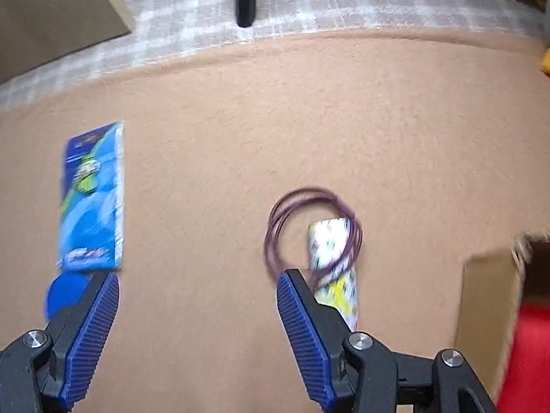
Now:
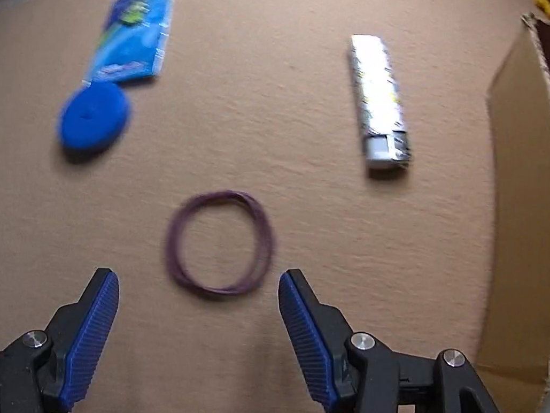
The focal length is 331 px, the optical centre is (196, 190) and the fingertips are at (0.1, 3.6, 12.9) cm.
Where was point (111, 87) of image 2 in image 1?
[80, 277]
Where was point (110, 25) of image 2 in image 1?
[67, 191]
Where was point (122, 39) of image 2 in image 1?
[81, 211]
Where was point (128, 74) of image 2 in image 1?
[92, 263]
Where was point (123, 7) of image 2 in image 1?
[75, 165]
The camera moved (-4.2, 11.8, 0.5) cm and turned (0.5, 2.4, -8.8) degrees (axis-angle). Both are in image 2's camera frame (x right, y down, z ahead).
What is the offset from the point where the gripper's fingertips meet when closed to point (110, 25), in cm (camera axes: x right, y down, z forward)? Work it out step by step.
Match in image 1: (67, 191)
Lens distortion: too large to triangulate
Estimated depth ≈ 23.9 cm
Right of the camera ≈ -7.0 cm
Down from the camera ≈ -13.4 cm
From the fingertips = (right, down, depth) - fingertips = (-7.0, -13.4, 23.9) - (0.1, 3.6, 12.9) = (-7.1, -17.0, 11.0) cm
Between the fingers? no
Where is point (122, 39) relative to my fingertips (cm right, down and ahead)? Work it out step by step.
Match in image 1: (81, 211)
Lens distortion: too large to triangulate
Estimated depth ≈ 22.7 cm
Right of the camera ≈ -5.6 cm
Down from the camera ≈ -11.4 cm
From the fingertips = (right, down, depth) - fingertips = (-5.6, -11.4, 22.7) - (0.1, 3.6, 12.9) = (-5.7, -15.0, 9.8) cm
Between the fingers? no
